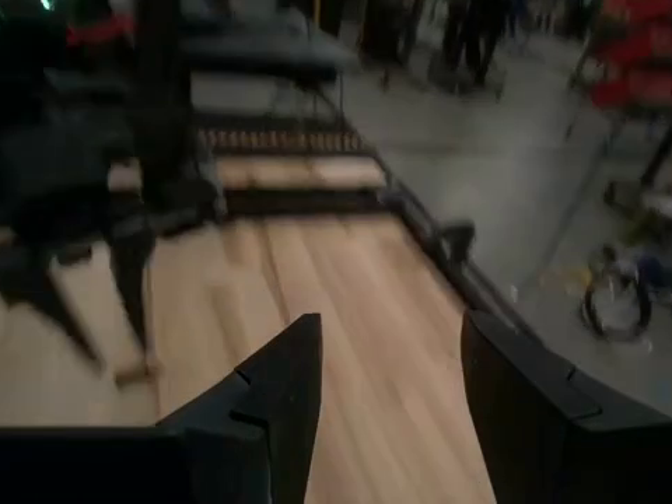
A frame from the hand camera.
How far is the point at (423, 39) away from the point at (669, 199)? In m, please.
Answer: 2.94
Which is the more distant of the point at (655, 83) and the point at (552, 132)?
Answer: point at (552, 132)
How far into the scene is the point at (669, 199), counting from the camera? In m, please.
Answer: 2.76
